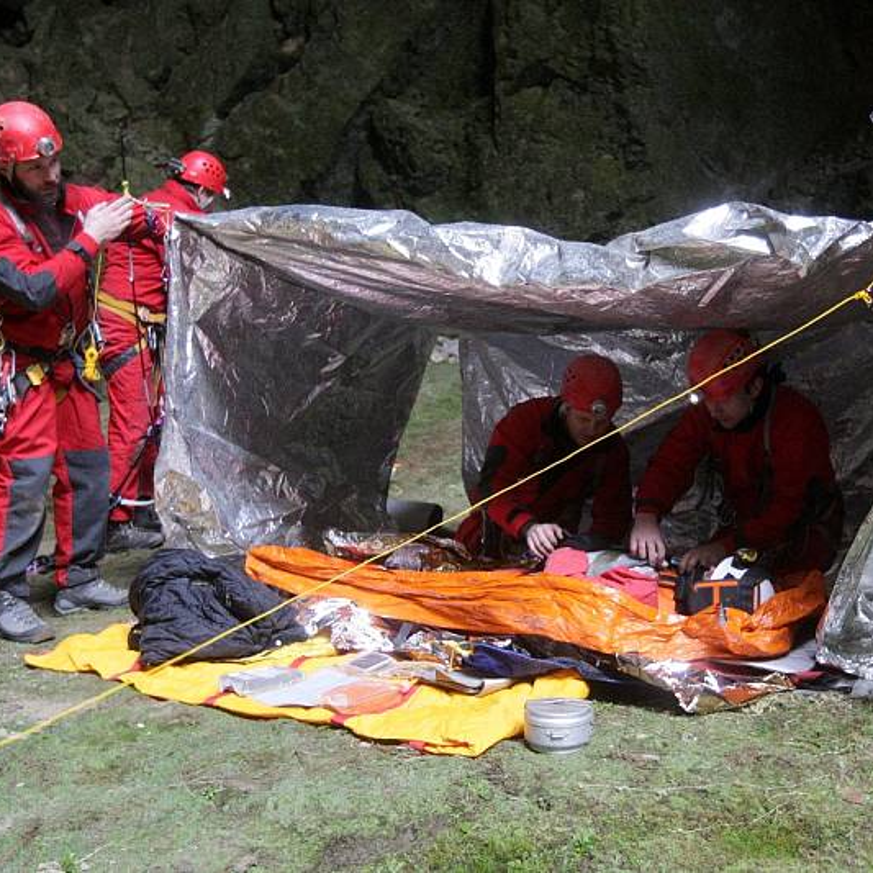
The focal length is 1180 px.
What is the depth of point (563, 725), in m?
2.98
